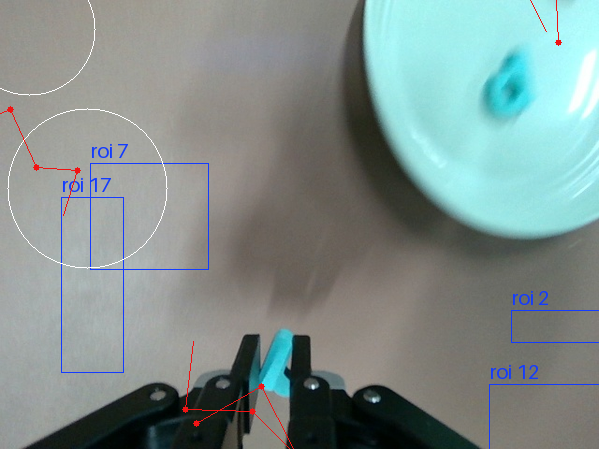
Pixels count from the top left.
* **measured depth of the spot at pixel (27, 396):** 18.7cm.
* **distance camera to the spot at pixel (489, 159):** 20.3cm.
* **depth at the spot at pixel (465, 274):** 22.2cm.
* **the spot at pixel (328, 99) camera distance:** 19.0cm.
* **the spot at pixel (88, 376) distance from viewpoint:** 19.1cm.
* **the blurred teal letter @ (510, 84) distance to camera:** 19.7cm.
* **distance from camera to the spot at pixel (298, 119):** 18.9cm.
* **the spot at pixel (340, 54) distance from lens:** 18.7cm.
